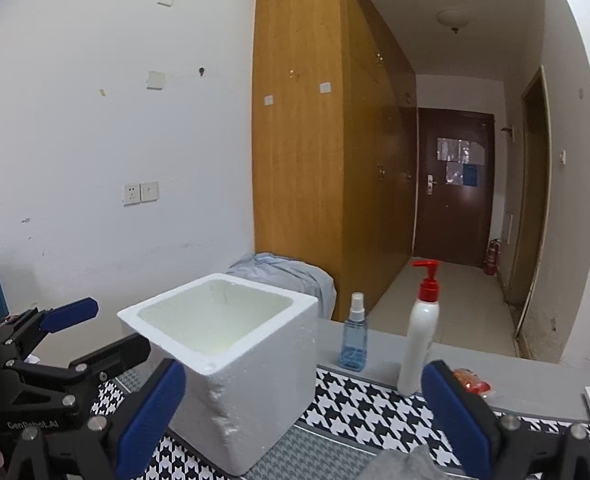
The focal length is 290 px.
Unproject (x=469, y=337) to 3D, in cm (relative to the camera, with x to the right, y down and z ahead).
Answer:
(127.1, 66.6, 170.9)

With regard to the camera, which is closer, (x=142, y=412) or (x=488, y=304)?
(x=142, y=412)

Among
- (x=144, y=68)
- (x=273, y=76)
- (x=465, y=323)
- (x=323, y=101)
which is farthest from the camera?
(x=465, y=323)

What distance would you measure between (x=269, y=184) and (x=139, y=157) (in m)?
0.791

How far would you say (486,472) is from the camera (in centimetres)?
4.4

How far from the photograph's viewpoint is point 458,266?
3.289 meters

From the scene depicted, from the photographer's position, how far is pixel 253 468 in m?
0.241

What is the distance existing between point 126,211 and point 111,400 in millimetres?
918

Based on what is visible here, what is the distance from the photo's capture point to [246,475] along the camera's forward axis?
0.232 metres

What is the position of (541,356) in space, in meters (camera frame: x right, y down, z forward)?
(1.398, 0.593, 1.057)

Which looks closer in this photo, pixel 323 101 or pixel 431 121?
pixel 323 101

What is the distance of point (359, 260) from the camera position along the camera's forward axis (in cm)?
178.4

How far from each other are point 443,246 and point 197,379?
3.844 m

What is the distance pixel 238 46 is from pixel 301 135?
2.366ft

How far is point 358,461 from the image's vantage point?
24.8 cm

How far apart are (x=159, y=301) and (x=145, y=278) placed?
3.225 ft

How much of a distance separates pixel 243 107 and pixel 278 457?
5.548ft

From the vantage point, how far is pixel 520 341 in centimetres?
147.3

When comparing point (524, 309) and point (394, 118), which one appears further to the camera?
point (394, 118)

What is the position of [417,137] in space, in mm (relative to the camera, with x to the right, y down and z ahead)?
(1594, -1405, 3372)

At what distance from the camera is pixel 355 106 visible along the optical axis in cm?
146.6

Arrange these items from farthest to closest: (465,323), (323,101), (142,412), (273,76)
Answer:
(465,323) > (273,76) > (323,101) > (142,412)

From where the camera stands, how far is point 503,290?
2389mm
